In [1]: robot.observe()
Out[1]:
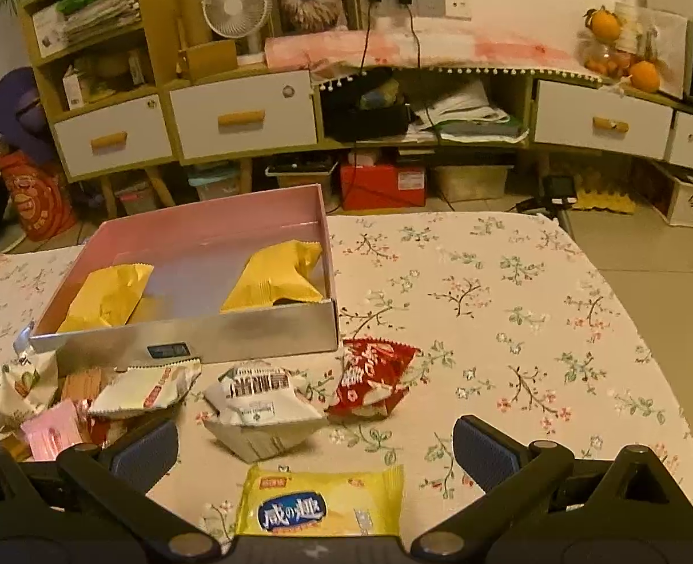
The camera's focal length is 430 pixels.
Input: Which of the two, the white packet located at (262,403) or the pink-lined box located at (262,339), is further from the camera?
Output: The pink-lined box.
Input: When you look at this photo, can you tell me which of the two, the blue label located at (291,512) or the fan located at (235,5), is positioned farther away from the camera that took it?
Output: The fan.
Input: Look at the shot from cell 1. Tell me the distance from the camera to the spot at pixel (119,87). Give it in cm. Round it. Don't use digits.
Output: One hundred three centimetres.
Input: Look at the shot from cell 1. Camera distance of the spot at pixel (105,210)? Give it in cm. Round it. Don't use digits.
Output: One hundred twenty centimetres.
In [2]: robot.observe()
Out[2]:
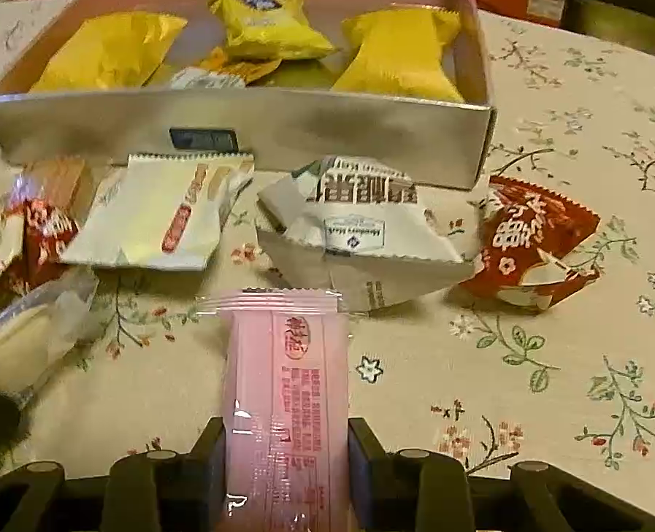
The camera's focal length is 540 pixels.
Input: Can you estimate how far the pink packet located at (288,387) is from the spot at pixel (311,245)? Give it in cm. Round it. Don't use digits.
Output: Five centimetres.
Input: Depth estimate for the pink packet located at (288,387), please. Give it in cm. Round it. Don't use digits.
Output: Fourteen centimetres.
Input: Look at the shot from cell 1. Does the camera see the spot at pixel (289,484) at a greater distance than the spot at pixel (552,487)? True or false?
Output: True.
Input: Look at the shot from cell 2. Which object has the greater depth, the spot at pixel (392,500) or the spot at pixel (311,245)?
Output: The spot at pixel (311,245).
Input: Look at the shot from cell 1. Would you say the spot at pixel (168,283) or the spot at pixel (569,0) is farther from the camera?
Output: The spot at pixel (569,0).
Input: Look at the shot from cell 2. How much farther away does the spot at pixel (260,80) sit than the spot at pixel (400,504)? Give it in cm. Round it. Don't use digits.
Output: Twenty centimetres.
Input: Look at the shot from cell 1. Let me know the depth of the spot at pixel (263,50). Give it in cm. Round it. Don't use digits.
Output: One hundred six centimetres.
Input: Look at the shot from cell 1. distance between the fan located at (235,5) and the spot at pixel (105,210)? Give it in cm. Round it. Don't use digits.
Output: Seventy-five centimetres.
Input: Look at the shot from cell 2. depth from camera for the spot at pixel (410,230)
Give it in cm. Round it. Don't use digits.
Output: Seventeen centimetres.
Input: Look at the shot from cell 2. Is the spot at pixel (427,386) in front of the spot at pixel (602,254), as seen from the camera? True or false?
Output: True.
